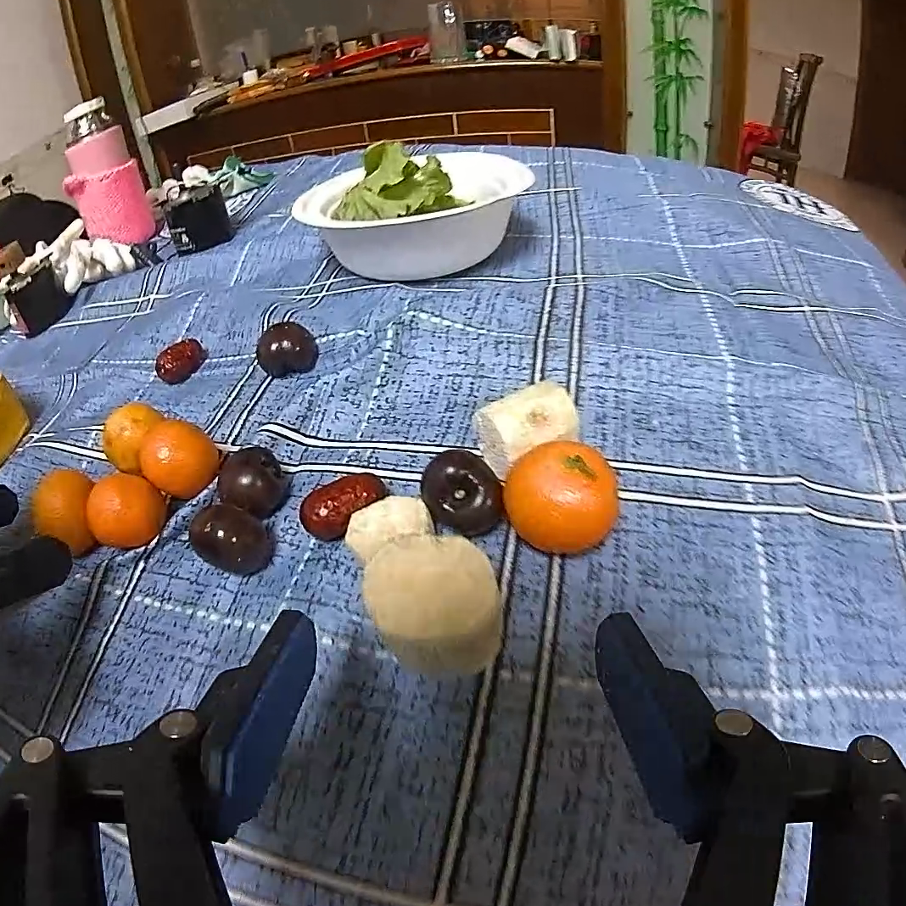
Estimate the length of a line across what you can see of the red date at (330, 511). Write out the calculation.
Real size ≈ 2.9 cm
Edge pixels: (308, 533), (369, 474)
Size in pixels = sqrt((369 - 308)^2 + (533 - 474)^2) = 85 px
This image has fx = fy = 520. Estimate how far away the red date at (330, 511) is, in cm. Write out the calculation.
Depth = focal length * real size / size in pixels = 520 * 2.9 / 85 = 17.7 cm
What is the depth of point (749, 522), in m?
0.164
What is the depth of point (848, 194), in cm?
253.6
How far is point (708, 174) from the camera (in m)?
0.399
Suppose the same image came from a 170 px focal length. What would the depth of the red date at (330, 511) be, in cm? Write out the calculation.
Depth = focal length * real size / size in pixels = 170 * 2.9 / 85 = 5.8 cm
